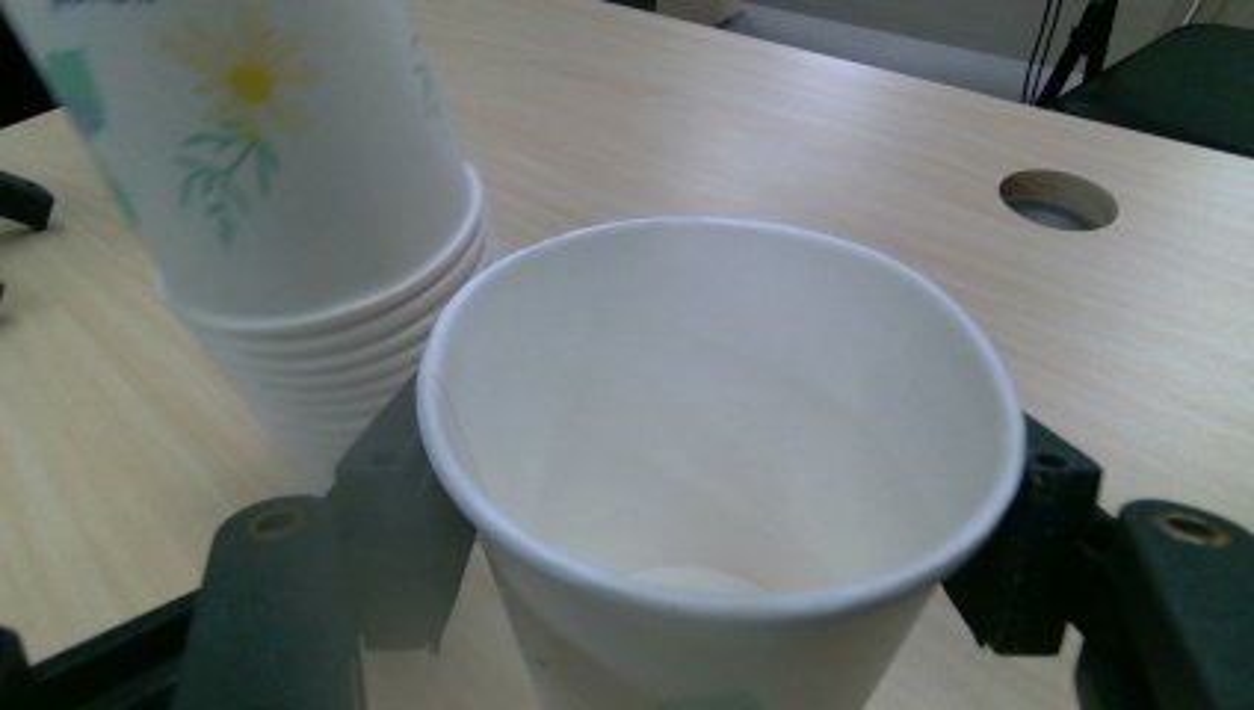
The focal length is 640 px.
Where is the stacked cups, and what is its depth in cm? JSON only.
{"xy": [279, 164], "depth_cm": 10.9}
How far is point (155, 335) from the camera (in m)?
0.274
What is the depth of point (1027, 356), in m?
0.236
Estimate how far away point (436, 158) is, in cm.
13.3
